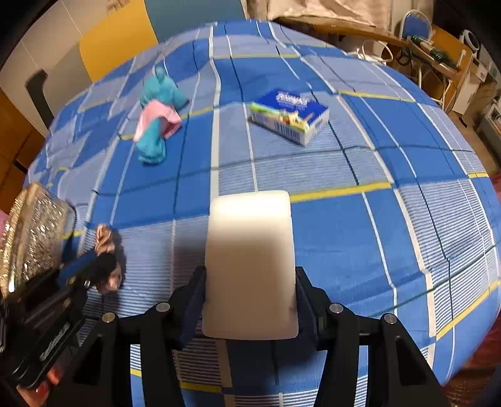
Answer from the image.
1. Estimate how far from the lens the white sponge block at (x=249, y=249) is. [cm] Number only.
11.7
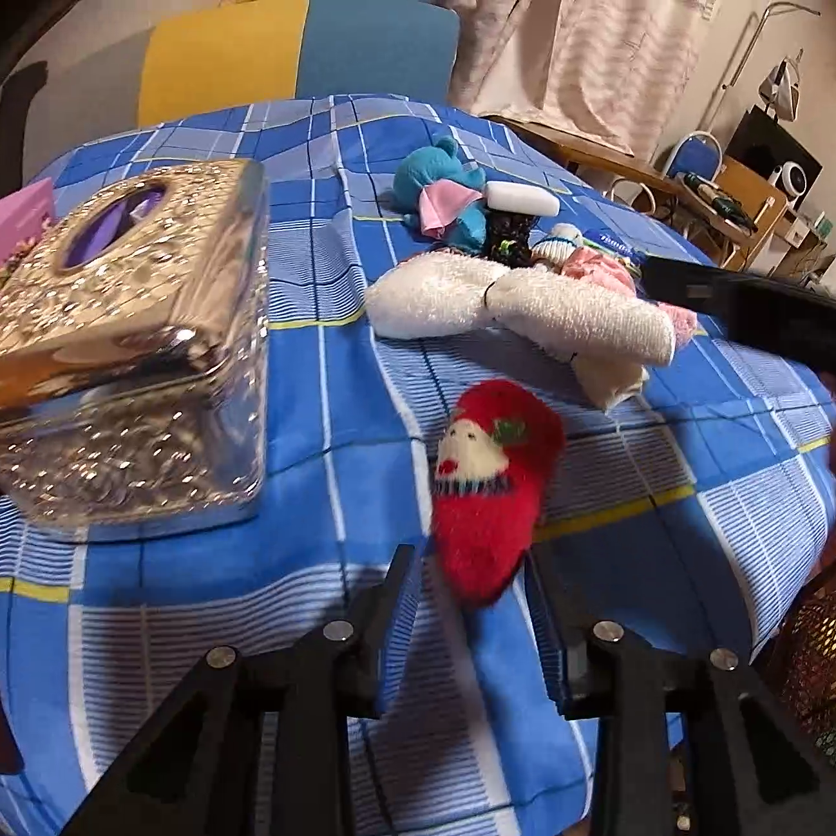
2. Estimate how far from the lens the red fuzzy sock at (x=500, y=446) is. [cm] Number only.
15.2
